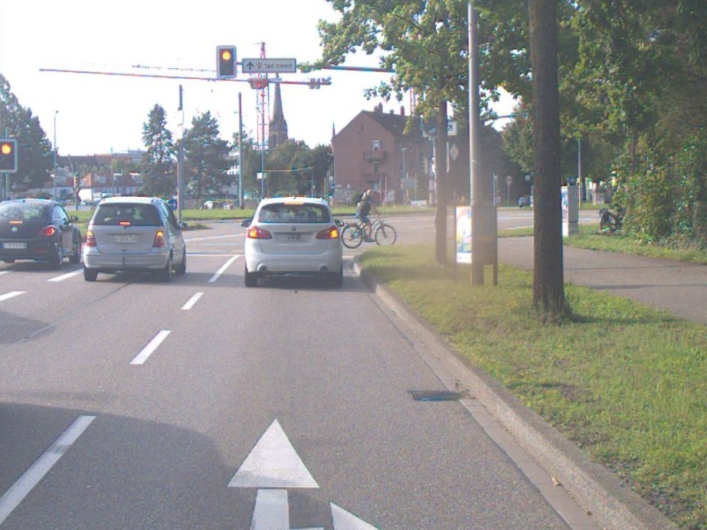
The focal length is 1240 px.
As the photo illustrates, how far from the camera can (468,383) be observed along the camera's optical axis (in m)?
10.9

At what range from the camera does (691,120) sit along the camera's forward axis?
24726 mm

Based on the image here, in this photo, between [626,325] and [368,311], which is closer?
[626,325]

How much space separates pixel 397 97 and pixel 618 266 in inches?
201

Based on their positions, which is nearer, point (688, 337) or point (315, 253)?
point (688, 337)

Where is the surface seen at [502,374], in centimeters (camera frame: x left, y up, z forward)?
(-123, -86, 1031)

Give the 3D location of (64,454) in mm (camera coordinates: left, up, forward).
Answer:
(1794, -1123, 7685)

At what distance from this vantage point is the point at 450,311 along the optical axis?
15.4m

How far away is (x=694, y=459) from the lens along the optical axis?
21.6 ft

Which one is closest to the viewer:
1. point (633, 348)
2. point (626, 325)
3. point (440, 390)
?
point (440, 390)

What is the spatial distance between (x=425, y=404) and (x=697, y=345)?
126 inches

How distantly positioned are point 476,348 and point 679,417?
393cm

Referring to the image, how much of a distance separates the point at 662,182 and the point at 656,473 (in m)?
21.0

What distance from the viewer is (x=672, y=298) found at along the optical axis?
54.4 feet

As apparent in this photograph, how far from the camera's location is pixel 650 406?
8542 millimetres

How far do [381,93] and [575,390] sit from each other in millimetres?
14785

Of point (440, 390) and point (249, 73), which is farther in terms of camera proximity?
point (249, 73)

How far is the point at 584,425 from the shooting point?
26.3 ft

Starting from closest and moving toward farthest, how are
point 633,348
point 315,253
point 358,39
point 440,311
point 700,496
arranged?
point 700,496
point 633,348
point 440,311
point 315,253
point 358,39

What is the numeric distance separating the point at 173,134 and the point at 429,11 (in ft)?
110

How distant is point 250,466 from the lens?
738 cm

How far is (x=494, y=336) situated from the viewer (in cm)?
1290

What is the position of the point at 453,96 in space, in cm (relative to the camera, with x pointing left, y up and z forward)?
(-194, 314, 2407)
